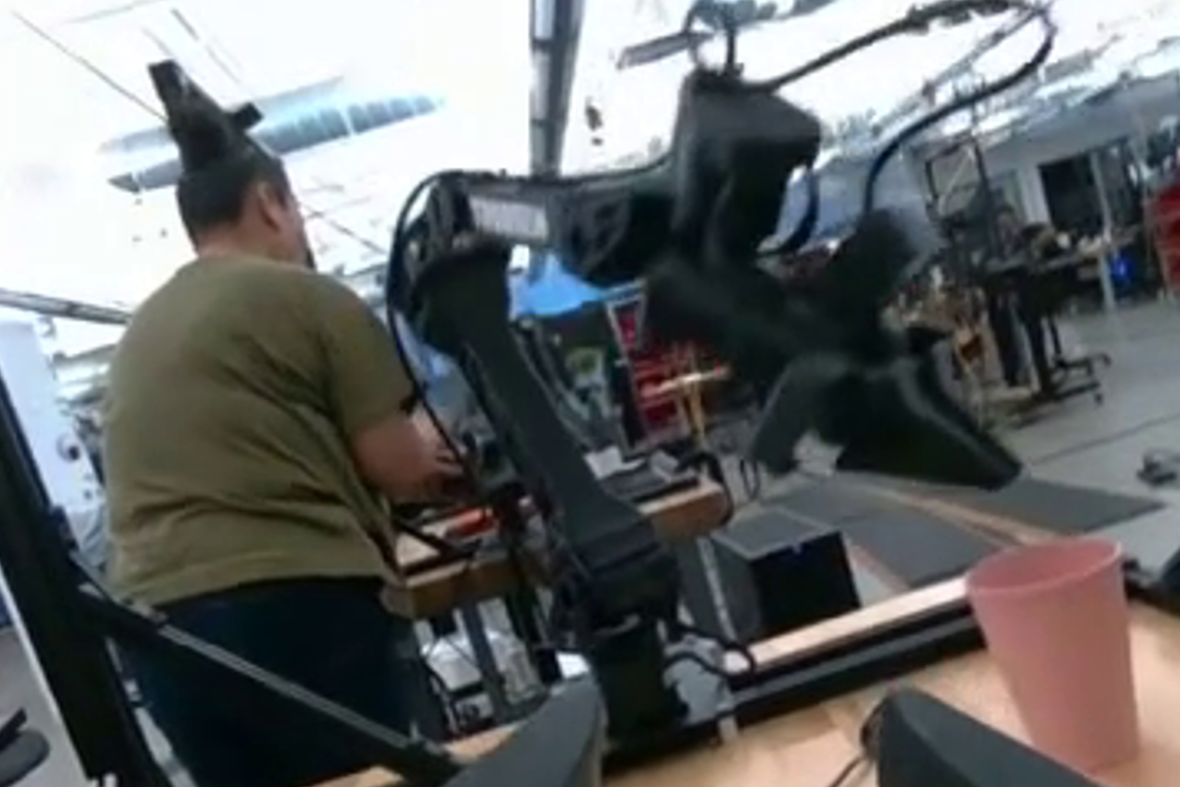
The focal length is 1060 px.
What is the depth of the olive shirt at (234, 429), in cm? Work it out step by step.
Actual span ≈ 33.7 cm
Endpoints: (104, 429), (368, 429)
Span in pixels = 368 - 104 = 264 px
Depth = focal length * actual span / span in pixels = 1060 * 33.7 / 264 = 135.3 cm
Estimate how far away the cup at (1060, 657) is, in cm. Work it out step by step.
Actual span ≈ 6.7 cm
Endpoints: (996, 665), (1127, 650)
Span in pixels = sqrt((1127 - 996)^2 + (665 - 650)^2) = 132 px
Depth = focal length * actual span / span in pixels = 1060 * 6.7 / 132 = 53.8 cm
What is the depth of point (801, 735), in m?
0.730
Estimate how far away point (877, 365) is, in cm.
51.8
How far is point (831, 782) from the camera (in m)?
0.644
